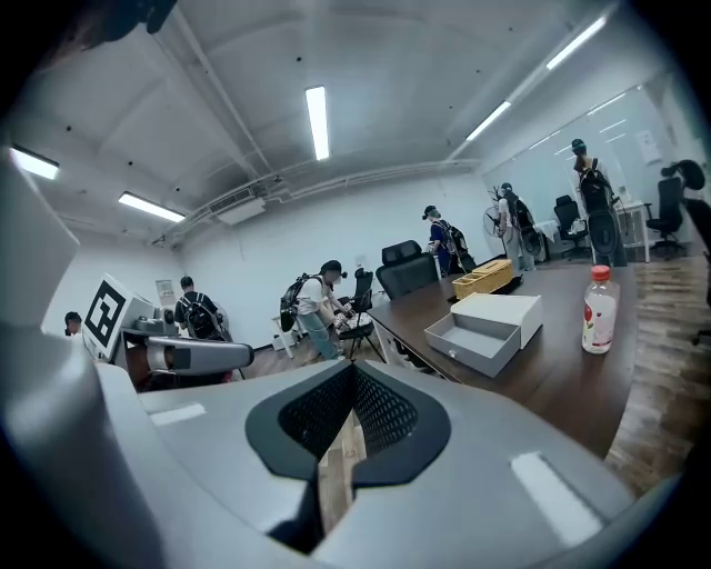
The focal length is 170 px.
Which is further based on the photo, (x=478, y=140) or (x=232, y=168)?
(x=478, y=140)

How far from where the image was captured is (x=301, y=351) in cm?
272.4

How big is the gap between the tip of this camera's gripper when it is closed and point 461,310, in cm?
49.9

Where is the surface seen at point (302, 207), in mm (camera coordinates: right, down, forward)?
(-1124, -1490, 3309)

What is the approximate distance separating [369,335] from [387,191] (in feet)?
10.084

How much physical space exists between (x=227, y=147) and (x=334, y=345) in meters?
3.181

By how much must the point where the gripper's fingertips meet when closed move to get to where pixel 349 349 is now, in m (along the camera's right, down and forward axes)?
(-0.080, 0.923, 2.054)

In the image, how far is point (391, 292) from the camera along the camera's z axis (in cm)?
133.6

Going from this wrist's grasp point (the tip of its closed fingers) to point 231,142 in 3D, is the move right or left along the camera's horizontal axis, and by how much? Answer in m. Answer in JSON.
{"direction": "left", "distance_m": 1.746}

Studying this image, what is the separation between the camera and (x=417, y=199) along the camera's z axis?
11.276 feet

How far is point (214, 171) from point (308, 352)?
135.58 inches

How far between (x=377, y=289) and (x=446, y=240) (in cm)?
144.8

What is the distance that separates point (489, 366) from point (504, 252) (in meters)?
4.762

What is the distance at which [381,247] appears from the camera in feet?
11.091

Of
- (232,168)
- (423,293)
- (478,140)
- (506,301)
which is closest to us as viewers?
(506,301)

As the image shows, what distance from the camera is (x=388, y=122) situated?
2.215 meters

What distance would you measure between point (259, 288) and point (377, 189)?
10.865ft

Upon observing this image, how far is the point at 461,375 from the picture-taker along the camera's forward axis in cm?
31.1

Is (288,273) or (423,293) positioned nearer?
(423,293)

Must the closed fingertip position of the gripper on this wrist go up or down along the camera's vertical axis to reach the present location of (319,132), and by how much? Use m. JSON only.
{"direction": "up", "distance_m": 1.836}

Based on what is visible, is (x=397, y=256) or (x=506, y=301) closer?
(x=506, y=301)

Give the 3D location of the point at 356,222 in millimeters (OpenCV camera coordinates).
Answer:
(5, -1133, 3363)

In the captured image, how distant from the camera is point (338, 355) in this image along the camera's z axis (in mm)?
1976

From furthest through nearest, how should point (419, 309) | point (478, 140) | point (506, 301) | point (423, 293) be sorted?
point (478, 140) > point (423, 293) > point (419, 309) > point (506, 301)

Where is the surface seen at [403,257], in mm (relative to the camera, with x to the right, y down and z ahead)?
(406, -172, 1380)

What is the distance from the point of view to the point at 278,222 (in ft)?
10.795

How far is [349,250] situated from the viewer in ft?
11.003
